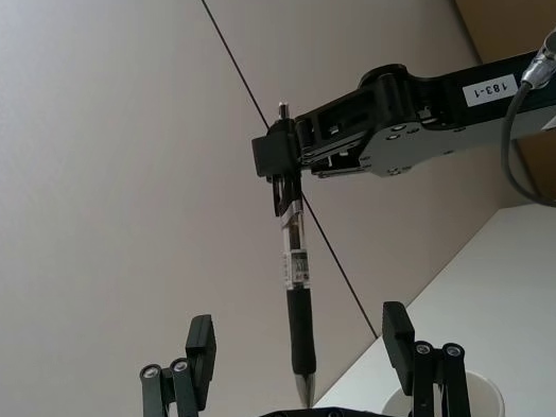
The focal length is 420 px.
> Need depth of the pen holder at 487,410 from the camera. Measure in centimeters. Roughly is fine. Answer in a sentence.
The estimated depth of the pen holder at 487,410 from the camera is 30 cm.
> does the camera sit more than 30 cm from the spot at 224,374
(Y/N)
Y
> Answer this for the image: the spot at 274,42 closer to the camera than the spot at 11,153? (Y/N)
N
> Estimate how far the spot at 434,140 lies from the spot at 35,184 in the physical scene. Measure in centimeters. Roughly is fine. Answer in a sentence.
The spot at 35,184 and the spot at 434,140 are 41 cm apart.
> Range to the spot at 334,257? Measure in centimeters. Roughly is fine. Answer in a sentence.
The z-distance from the camera to the spot at 334,257 is 62 cm.
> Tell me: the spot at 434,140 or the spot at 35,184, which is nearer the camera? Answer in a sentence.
In this photo, of the spot at 434,140 and the spot at 35,184, the one closer to the camera is the spot at 434,140.
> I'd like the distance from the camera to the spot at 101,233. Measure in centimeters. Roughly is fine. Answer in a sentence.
Relative to the camera, the spot at 101,233 sits at a depth of 46 cm.
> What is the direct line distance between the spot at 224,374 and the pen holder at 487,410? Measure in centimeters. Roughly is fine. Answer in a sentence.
A string stretched from the spot at 224,374 to the pen holder at 487,410 would measure 30 cm.
